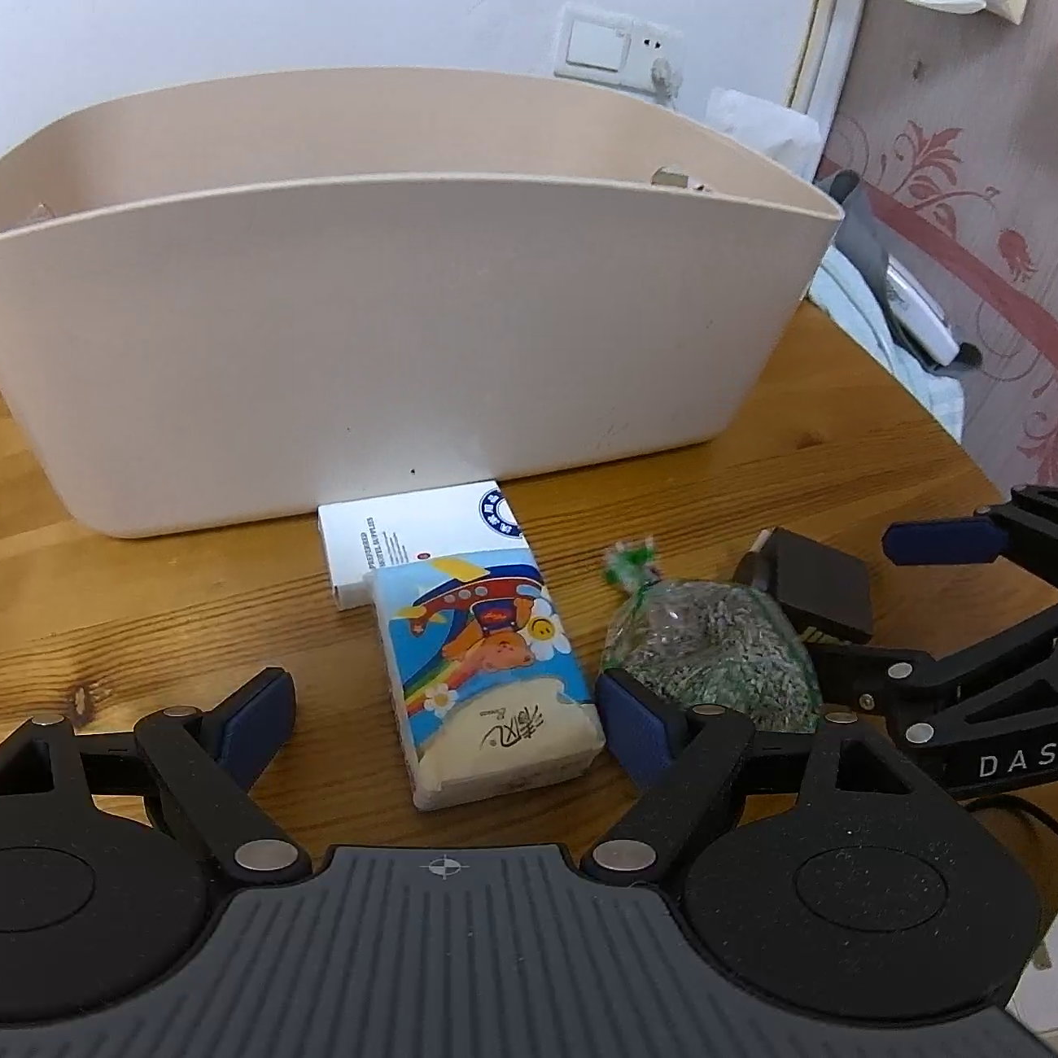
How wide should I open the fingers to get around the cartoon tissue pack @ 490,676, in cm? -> About 5 centimetres.
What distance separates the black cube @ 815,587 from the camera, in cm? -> About 16 centimetres.
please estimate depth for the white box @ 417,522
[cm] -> About 19 centimetres.
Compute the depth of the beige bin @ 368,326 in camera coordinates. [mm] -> About 137 millimetres.
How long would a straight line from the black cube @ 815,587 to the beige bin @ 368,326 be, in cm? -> About 15 centimetres.
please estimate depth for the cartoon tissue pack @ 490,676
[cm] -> About 15 centimetres.
